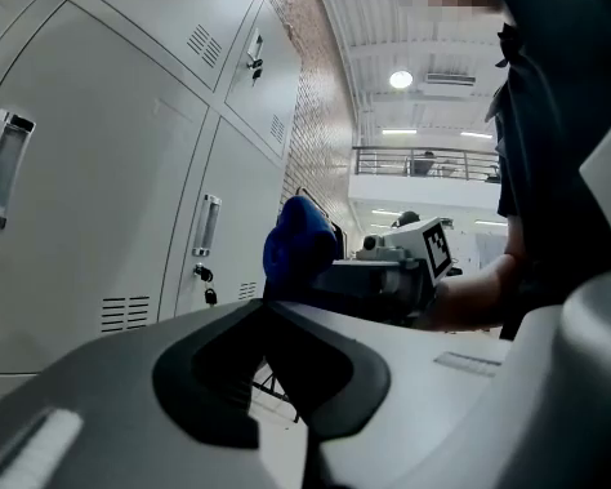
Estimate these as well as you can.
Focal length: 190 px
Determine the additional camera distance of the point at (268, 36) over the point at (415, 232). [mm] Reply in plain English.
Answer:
With the point at (415, 232) set to zero depth, the point at (268, 36) sits at 152 millimeters.
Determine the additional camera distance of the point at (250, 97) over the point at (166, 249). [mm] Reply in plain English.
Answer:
With the point at (166, 249) set to zero depth, the point at (250, 97) sits at 102 millimeters.
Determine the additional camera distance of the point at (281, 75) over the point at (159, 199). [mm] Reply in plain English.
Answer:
With the point at (159, 199) set to zero depth, the point at (281, 75) sits at 238 millimeters.
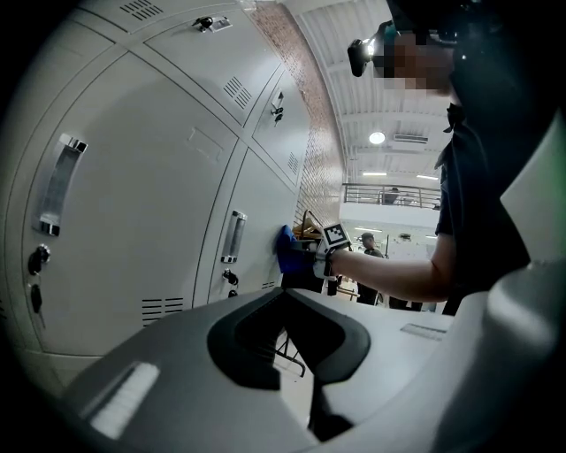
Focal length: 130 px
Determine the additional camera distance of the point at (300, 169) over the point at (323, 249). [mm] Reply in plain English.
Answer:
With the point at (323, 249) set to zero depth, the point at (300, 169) sits at 180 millimeters.
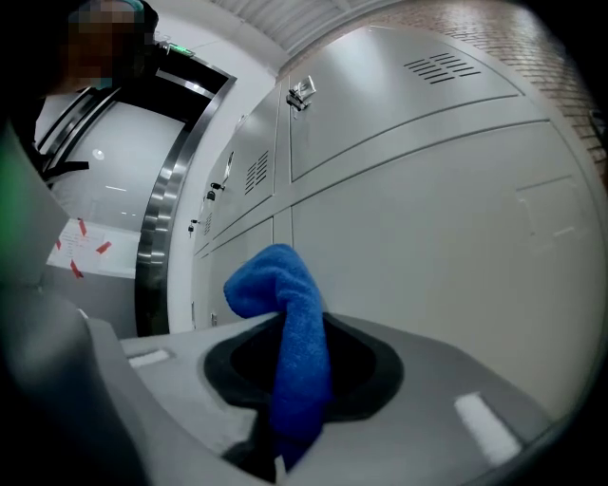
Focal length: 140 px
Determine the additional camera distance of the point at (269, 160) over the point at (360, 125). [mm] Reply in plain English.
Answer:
With the point at (360, 125) set to zero depth, the point at (269, 160) sits at 103 millimeters.
